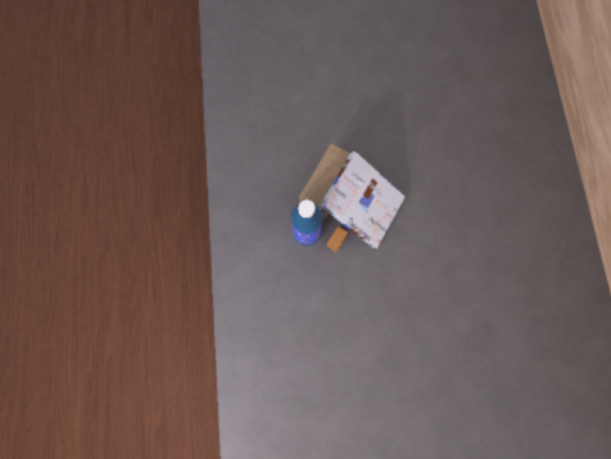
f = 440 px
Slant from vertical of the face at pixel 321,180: 90°
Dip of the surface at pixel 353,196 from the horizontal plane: 35°
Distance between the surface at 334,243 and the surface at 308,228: 11.0 centimeters
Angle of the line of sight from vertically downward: 15°
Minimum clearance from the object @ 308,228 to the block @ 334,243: 2.3 centimeters
